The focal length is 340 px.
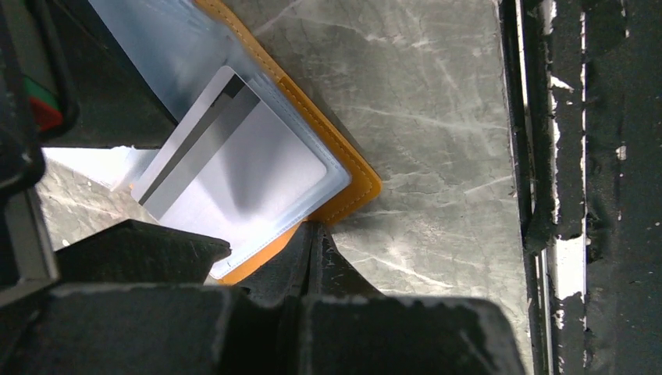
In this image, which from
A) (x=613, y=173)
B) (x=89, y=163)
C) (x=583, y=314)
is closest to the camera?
(x=613, y=173)

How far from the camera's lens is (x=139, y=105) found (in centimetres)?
11.7

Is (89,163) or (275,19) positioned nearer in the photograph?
(275,19)

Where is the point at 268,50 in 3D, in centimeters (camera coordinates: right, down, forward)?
(-2.3, -5.2, 12.4)

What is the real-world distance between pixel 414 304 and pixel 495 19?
4.05 inches

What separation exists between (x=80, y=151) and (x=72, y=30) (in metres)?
0.108

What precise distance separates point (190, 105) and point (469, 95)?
0.108 metres

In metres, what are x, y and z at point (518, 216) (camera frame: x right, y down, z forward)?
(0.072, 0.010, 0.128)

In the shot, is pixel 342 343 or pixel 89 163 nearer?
pixel 342 343

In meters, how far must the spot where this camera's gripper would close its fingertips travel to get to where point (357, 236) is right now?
0.019

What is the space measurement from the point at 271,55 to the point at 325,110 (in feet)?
0.093

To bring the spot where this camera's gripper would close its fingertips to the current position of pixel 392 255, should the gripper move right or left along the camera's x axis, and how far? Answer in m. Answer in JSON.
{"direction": "right", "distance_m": 0.034}

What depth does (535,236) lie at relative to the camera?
0.425ft

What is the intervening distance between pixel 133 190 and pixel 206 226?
38 millimetres

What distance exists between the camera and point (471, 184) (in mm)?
127

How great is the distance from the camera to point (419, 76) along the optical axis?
11.5cm

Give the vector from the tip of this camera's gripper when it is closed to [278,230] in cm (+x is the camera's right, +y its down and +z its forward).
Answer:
(-1.7, 0.1, -0.2)

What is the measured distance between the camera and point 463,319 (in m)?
0.032

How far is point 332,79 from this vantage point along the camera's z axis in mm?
123

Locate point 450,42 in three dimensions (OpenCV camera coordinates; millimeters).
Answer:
(39, -47, 108)

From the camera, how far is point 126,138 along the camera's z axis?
126 mm

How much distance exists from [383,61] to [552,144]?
0.064m

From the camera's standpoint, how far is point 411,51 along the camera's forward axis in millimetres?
112

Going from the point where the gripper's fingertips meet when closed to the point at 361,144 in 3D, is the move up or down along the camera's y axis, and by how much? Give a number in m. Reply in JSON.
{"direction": "up", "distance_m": 0.035}

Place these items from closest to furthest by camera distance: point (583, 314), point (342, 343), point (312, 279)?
point (342, 343) → point (312, 279) → point (583, 314)

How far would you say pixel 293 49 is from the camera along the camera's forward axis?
122mm
